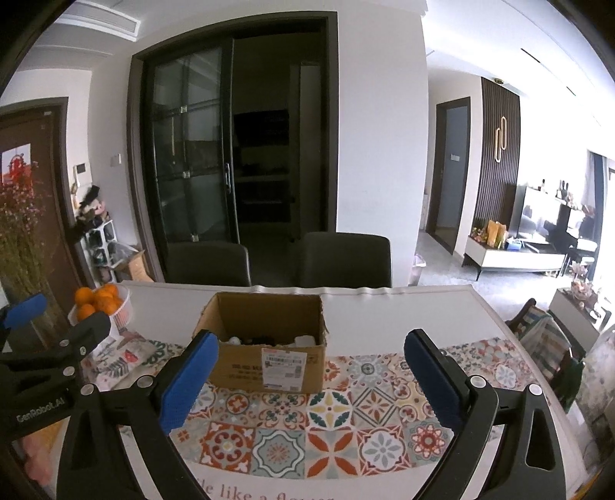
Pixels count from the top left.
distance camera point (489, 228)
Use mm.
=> Somewhere near 2091 millimetres.
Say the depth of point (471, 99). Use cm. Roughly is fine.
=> Its depth is about 181 centimetres.
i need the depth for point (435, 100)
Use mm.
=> 2682 millimetres from the camera.
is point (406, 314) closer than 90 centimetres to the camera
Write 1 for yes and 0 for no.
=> 1
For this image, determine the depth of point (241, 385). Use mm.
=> Approximately 427 millimetres.
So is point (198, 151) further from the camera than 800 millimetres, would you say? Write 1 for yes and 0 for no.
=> 1
